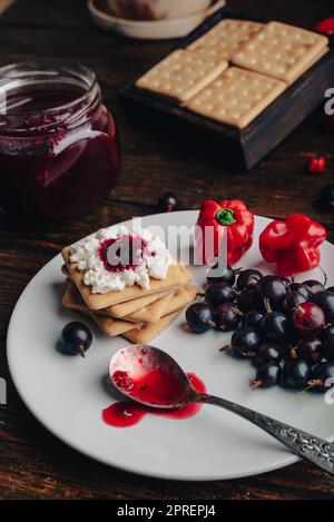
Which object, the cracker in wooden box at [237, 97] or the surface at [184, 366], has more distance to the camera?
Answer:
The cracker in wooden box at [237, 97]
Can you tell how far the red bell pepper at [223, 225] is from the camera?
Answer:
About 549 millimetres
How far from the camera would you say the square cracker at [124, 294] is?
Answer:
About 501 millimetres
The surface at [173, 205] — depth?
Answer:
About 596 millimetres
Estimate the camera's range to the surface at [176, 71].
Answer:
About 653 millimetres
What's the 3D distance the cracker in wooden box at [237, 97] to the square cracker at [124, 294]?
Answer:
About 173 millimetres
